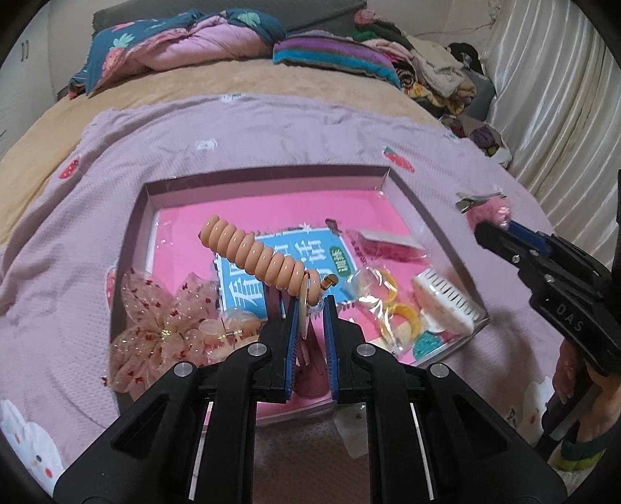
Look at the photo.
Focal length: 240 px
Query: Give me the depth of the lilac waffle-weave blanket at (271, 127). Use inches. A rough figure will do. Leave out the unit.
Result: 14
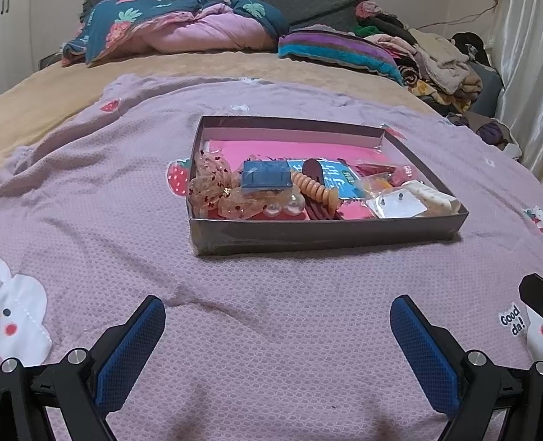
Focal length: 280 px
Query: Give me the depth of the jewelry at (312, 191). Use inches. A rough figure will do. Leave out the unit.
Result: 11
